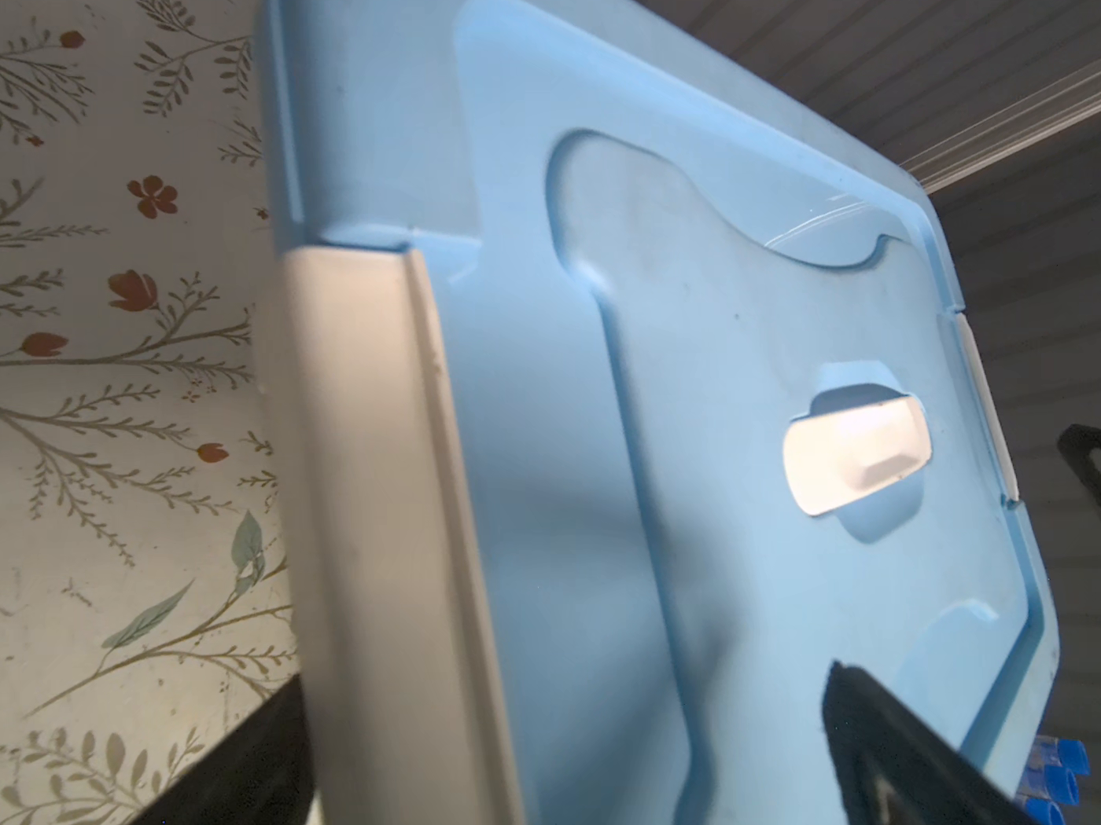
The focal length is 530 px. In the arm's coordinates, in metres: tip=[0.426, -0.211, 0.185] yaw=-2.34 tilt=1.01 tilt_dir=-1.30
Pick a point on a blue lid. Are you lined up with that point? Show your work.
Blue lid: pixel (694, 267)
Going straight down, the gripper lands at: (572, 703)
Error right in the picture ≈ 0.031 m
Error up in the picture ≈ 0.090 m
Picture right, in the arm's axes = (cos(yaw), sin(yaw)) = (cos(-2.34), sin(-2.34)) = (-0.696, -0.718)
Picture up, in the arm's axes = (-sin(yaw), cos(yaw)) = (0.718, -0.696)
Move = error right × picture right + error up × picture up = 0.031 × (-0.696, -0.718) + 0.090 × (0.718, -0.696) = (0.043, -0.085) m
New position = tip + move = (0.426, -0.211) + (0.043, -0.085) = (0.469, -0.296) m
Length of the move = √(0.043² + (-0.085)²) = 0.095 m
Lined up (within 0.02 m)? 0.095 ≥ 0.02, so no
